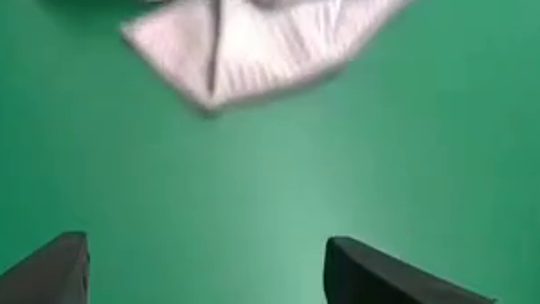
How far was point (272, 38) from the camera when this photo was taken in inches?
14.75

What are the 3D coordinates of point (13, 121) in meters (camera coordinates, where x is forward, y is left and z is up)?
(0.335, 0.156, 0.019)

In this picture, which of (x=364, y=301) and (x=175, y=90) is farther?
(x=175, y=90)

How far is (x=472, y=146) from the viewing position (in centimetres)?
36.9

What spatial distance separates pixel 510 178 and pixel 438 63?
82mm

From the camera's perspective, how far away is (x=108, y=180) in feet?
1.08

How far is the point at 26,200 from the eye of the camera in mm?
317

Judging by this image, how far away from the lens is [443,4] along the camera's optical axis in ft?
1.35

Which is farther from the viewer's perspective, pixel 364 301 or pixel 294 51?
pixel 294 51

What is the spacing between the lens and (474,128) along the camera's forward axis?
0.37 metres

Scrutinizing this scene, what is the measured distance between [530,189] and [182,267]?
200mm

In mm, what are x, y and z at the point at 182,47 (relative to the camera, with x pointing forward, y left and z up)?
(361, 55, 65)

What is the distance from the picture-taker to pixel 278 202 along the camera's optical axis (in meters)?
0.34

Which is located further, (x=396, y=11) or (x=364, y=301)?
(x=396, y=11)

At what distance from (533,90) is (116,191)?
10.22 inches

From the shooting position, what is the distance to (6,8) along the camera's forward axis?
0.37 meters

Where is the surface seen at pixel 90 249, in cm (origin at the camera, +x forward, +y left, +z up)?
(31.1, 9.9, -5.4)

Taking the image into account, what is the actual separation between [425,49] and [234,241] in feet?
0.58

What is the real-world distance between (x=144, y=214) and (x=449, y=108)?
193mm

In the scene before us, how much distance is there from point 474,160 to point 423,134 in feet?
0.10

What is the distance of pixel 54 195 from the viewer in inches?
12.61
